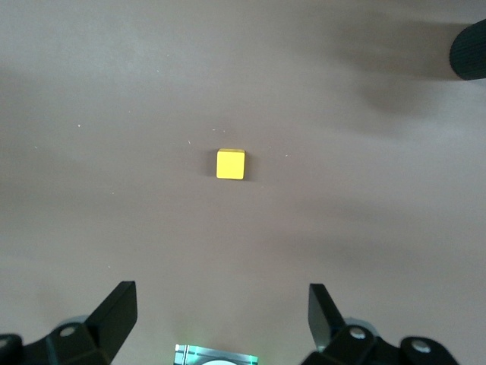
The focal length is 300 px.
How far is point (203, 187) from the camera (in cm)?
60.2
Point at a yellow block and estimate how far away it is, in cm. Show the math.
Location: (230, 165)
Endpoints: (229, 178), (231, 149)
Span in pixels = sqrt((231 - 229)^2 + (178 - 149)^2) = 29 px
Physical span ≈ 5.3 cm
Distance = focal length * physical span / span in pixels = 300 * 5.3 / 29 = 54.8 cm
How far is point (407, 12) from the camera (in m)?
0.520
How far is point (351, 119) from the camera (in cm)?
56.6
